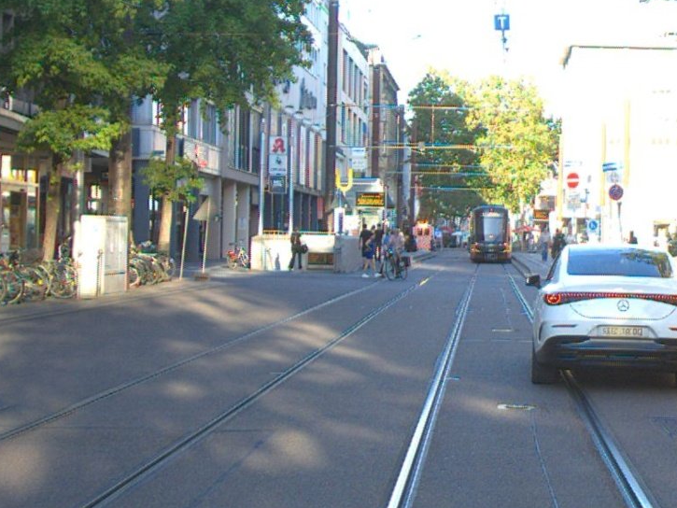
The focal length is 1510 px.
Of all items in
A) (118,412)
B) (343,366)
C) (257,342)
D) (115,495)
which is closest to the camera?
(115,495)

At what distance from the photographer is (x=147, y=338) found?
21885 millimetres

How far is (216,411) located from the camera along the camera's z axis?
13677 mm

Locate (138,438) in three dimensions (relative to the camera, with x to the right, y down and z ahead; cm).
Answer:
(-148, 132, 1165)

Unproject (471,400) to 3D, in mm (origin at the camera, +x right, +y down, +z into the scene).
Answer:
(1264, 1327, 14359)

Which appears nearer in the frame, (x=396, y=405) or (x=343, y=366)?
(x=396, y=405)

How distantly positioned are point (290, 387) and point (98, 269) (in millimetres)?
18031

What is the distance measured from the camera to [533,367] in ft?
58.7

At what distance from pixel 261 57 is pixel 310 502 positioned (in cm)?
3285

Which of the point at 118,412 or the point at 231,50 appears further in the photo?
the point at 231,50

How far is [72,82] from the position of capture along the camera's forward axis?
31.4 meters

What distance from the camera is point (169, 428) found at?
40.7 ft

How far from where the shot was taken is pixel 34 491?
30.6ft

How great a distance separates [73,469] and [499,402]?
514 centimetres

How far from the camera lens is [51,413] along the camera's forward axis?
13554mm

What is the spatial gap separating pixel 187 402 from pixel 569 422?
148 inches

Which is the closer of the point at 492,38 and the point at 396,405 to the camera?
the point at 396,405

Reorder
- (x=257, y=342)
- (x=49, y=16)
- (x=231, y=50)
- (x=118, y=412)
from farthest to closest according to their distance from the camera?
(x=231, y=50), (x=49, y=16), (x=257, y=342), (x=118, y=412)

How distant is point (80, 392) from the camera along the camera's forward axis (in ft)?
49.7

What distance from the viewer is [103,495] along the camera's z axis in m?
9.25

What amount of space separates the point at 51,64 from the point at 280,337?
1092 cm

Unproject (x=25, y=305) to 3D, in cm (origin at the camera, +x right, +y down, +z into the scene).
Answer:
(-564, 89, 2849)

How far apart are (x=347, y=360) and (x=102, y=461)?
828 cm
